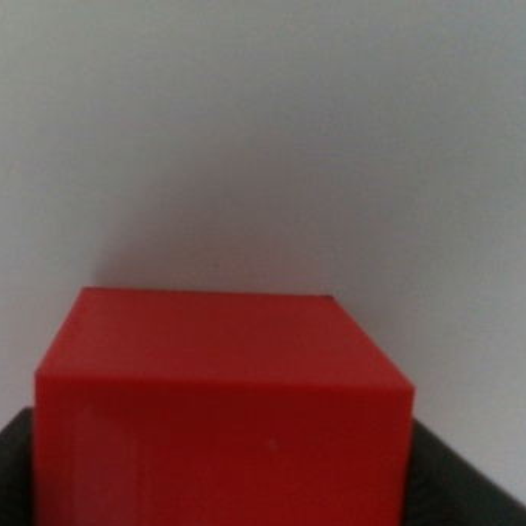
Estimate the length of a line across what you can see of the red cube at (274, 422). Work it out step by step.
Physical span ≈ 5.3 cm
Endpoints: (34, 422), (410, 422)
Span in pixels = 410 - 34 = 376 px
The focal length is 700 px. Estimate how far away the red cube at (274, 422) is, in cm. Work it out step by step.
Depth = focal length * physical span / span in pixels = 700 * 5.3 / 376 = 9.9 cm
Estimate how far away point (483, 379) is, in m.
0.141
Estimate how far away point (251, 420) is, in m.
0.097
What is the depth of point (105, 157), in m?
0.133
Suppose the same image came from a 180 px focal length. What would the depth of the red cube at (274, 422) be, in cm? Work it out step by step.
Depth = focal length * physical span / span in pixels = 180 * 5.3 / 376 = 2.5 cm
